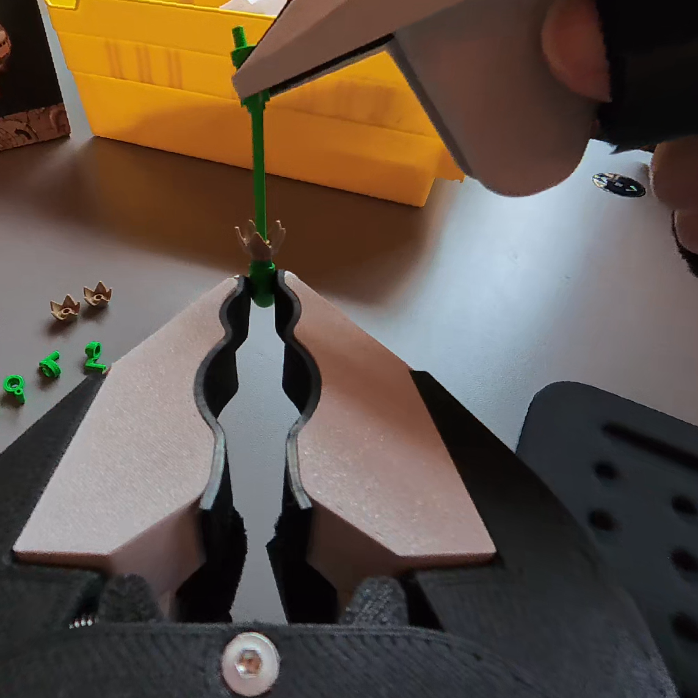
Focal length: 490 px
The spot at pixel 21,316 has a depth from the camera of 221 millimetres.
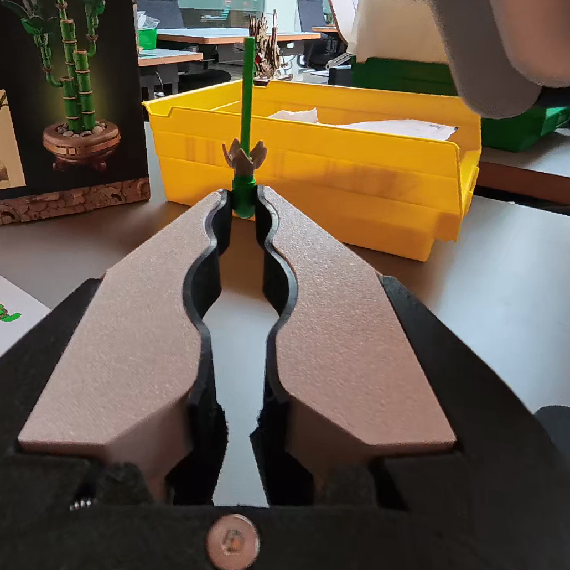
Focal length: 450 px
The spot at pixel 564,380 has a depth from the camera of 272 millimetres.
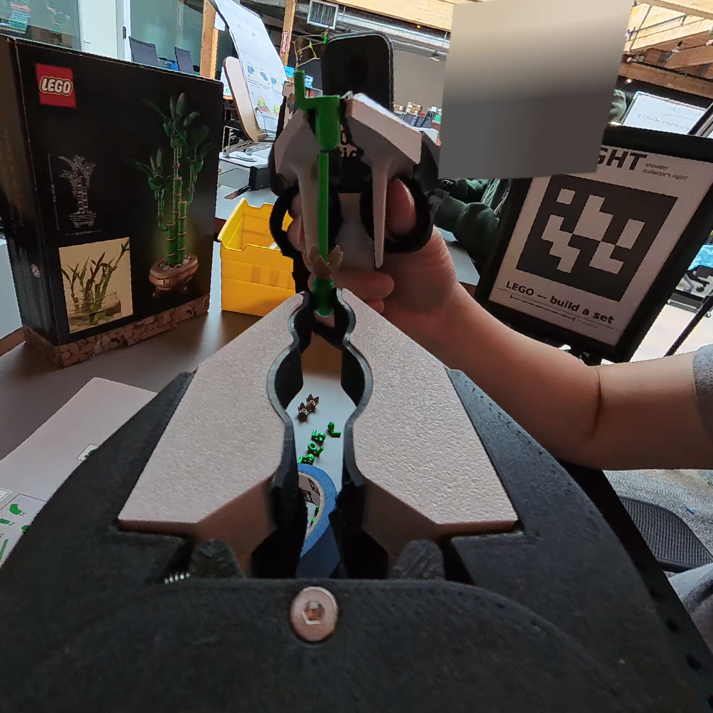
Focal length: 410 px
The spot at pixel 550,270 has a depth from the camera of 650 millimetres.
